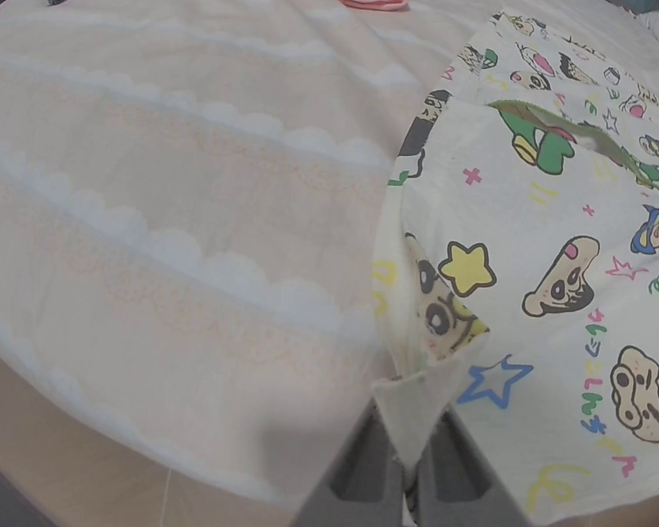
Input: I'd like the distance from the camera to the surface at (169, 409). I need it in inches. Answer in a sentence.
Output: The estimated depth of the surface at (169, 409) from the camera is 4.2 inches.
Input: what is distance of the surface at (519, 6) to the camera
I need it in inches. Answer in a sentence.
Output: The image puts the surface at (519, 6) at a depth of 10.9 inches.
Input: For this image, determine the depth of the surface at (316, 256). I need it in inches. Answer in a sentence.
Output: The surface at (316, 256) appears at a camera distance of 4.8 inches.
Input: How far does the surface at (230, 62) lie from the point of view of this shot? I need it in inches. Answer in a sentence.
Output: The distance from the camera to the surface at (230, 62) is 6.9 inches.
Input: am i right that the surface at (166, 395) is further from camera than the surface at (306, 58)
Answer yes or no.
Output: No.
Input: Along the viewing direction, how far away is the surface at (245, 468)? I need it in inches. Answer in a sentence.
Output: The distance between the camera and the surface at (245, 468) comes out to 4.0 inches.
